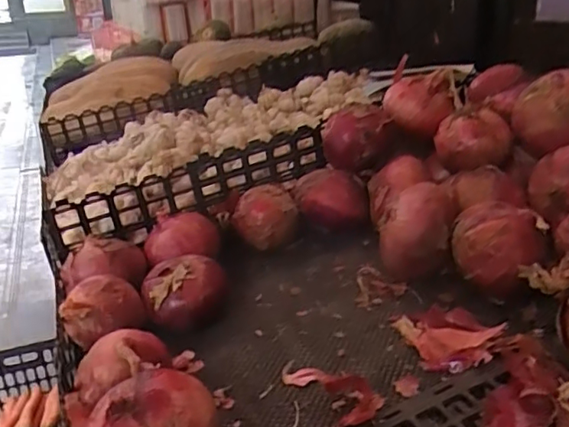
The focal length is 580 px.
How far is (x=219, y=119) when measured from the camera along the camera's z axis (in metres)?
1.26

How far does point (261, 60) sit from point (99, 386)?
1.15 meters

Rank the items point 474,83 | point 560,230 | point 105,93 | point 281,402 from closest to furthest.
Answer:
point 281,402 < point 560,230 < point 474,83 < point 105,93

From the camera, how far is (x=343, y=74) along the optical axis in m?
1.44

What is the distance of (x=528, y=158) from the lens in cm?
73.2

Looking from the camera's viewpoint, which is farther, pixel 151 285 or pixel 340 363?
pixel 151 285

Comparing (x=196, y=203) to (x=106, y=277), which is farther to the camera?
(x=196, y=203)

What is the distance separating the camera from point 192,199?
0.82 m

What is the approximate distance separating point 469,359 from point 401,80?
435mm

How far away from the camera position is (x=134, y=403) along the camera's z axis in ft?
1.42

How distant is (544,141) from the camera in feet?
2.28

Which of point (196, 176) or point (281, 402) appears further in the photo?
point (196, 176)

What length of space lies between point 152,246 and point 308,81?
80.9 centimetres

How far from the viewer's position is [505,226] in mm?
563

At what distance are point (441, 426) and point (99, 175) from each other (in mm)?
816

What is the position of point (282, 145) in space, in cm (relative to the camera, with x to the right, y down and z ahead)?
(-0.3, -9.8, 83.0)

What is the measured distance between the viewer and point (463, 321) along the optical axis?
1.799 feet

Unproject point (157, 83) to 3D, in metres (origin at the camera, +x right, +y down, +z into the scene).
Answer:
(-0.375, -0.387, 1.713)

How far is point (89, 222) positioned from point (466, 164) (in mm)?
488

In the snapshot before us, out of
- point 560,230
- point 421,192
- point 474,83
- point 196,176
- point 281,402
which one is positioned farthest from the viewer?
point 474,83

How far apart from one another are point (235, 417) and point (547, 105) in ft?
1.64

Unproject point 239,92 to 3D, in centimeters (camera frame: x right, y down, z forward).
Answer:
(-10.9, -29.3, 140.7)

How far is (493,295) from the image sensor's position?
0.59 m
